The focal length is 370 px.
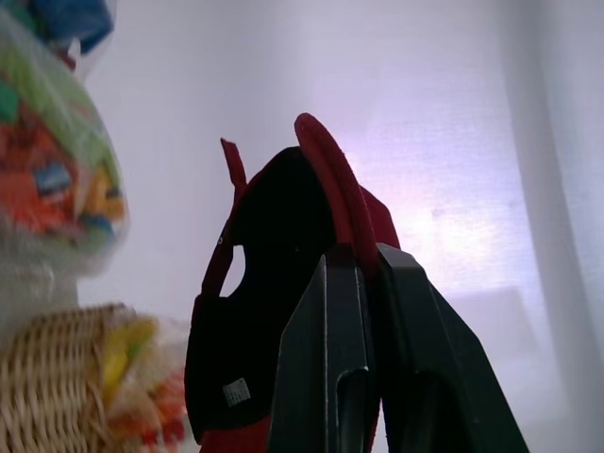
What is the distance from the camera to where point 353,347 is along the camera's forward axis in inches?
2.41

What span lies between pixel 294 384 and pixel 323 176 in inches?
2.35

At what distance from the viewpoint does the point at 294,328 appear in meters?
0.068

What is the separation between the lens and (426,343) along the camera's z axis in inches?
2.43

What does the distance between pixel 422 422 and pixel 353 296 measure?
2.4 cm

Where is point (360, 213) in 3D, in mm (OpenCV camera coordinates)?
(15, -3, 92)

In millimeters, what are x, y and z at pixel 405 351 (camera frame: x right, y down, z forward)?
(18, 21, 62)

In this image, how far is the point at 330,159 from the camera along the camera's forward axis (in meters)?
0.104

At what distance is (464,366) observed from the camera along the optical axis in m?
0.060

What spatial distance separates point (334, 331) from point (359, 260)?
0.025m

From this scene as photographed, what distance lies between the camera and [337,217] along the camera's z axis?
0.313ft

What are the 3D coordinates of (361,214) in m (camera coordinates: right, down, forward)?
(0.016, -0.003, 0.092)

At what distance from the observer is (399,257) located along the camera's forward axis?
0.272ft

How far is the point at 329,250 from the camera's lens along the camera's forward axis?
0.286ft

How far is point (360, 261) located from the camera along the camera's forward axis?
0.279ft
